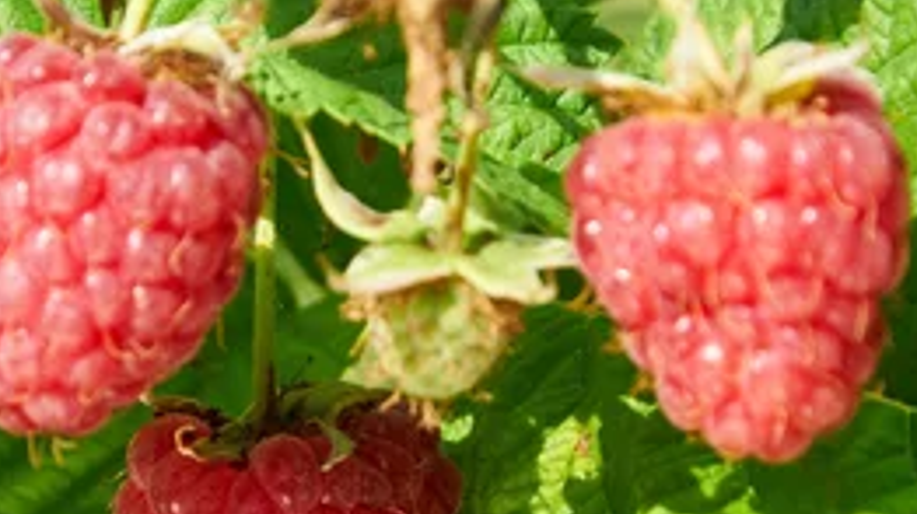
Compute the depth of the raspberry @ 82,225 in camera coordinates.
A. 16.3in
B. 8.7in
B.
